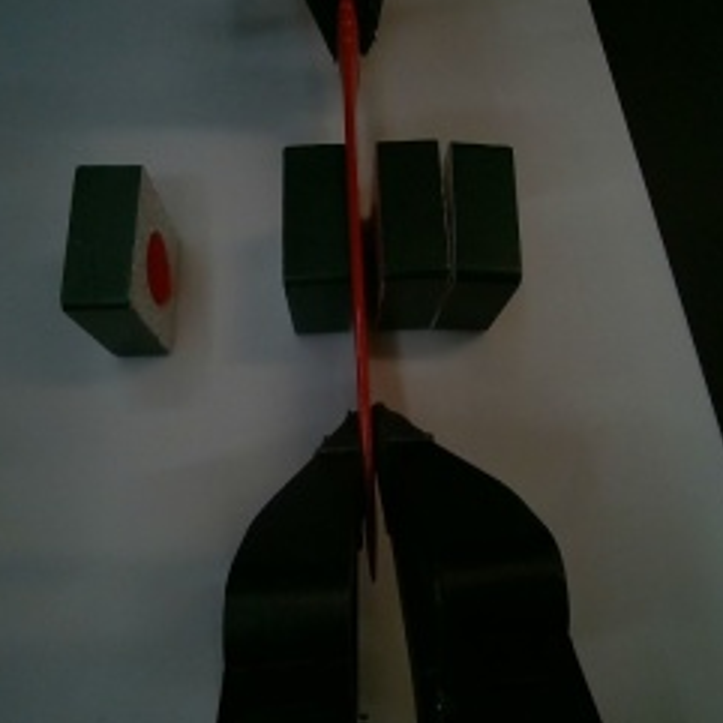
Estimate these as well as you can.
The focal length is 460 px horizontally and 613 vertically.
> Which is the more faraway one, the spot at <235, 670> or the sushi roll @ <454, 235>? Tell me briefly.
It would be the sushi roll @ <454, 235>.
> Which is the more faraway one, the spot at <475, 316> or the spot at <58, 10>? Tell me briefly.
It would be the spot at <58, 10>.
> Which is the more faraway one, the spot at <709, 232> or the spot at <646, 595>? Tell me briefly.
It would be the spot at <709, 232>.
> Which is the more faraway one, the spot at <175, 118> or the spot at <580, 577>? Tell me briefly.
It would be the spot at <175, 118>.
